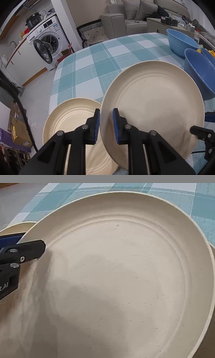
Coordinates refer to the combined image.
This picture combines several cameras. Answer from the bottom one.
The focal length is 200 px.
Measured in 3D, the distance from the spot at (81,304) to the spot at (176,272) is eight centimetres.
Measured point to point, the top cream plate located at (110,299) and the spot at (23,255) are nine centimetres apart.
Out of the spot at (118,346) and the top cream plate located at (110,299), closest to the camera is the spot at (118,346).
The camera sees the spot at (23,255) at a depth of seventeen centimetres.
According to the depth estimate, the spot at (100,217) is twenty centimetres from the camera.
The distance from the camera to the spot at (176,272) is fifteen centimetres.
